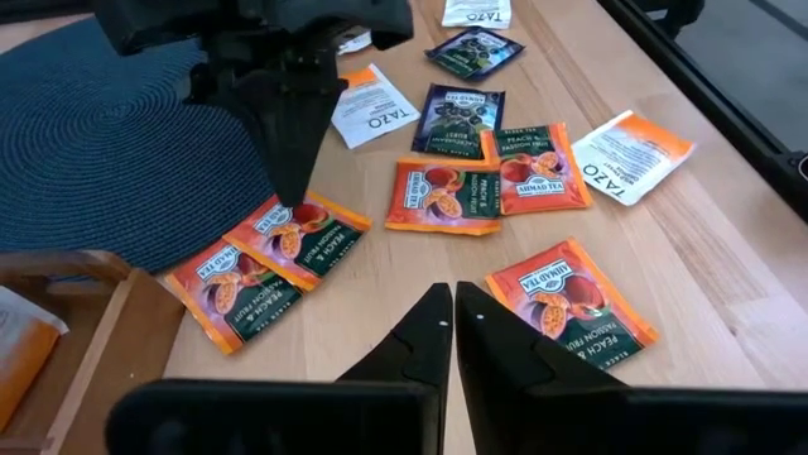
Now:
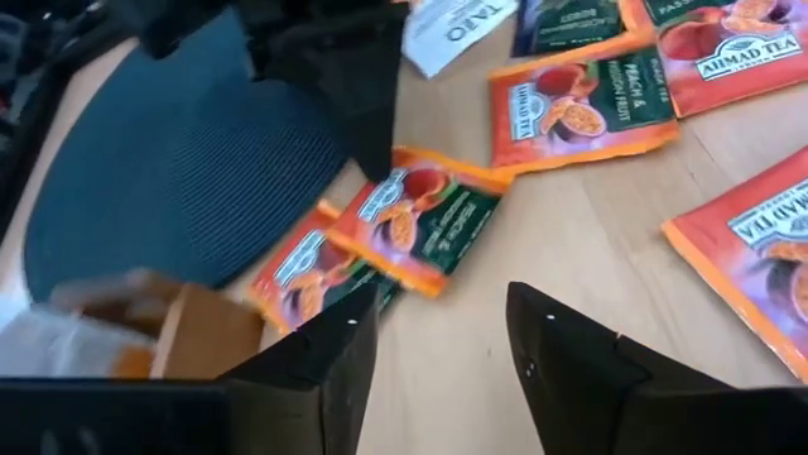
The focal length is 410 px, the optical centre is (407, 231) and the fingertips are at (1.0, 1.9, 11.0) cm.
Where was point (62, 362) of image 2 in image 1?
out of view
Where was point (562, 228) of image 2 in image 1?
[429, 268]
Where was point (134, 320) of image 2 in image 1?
[53, 295]
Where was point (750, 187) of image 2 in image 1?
[531, 261]
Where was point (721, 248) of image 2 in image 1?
[513, 292]
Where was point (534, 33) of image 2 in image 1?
[428, 138]
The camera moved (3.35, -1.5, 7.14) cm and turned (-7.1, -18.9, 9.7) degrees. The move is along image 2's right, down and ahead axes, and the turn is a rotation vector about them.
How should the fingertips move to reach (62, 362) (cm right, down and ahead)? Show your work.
In image 1: out of view, so can't triangulate
Estimated depth ≈ 18.1 cm
Right of the camera ≈ -15.5 cm
Down from the camera ≈ 5.9 cm
Offset = (right, down, depth) - fingertips = (-15.5, 5.9, 18.1) - (1.0, 1.9, 11.0) = (-16.5, 4.0, 7.1) cm
Is that point where the fingertips would close? no
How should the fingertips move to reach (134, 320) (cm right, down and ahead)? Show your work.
In image 1: (53, 295)
Lens distortion: small
Without the rotation = (53, 295) rotated by (7.1, 18.9, -9.7) degrees = (253, 274)
Disparity in x = 253 - 134 = 119 px
Pixels from centre = 253 - 407 = -154 px
Depth = (focal length × move right - pixels from centre × move ahead) / disparity = (410 × 3.35 - (-154) × 7.14) / 119 = (1373.5 - (-1099.56)) / 119 = 2473.06 / 119 = 20.8 cm
Right of the camera ≈ -14.0 cm
Down from the camera ≈ 4.6 cm
Offset = (right, down, depth) - fingertips = (-14.0, 4.6, 20.8) - (1.0, 1.9, 11.0) = (-15.0, 2.7, 9.8) cm
Is that point where the fingertips would close? no
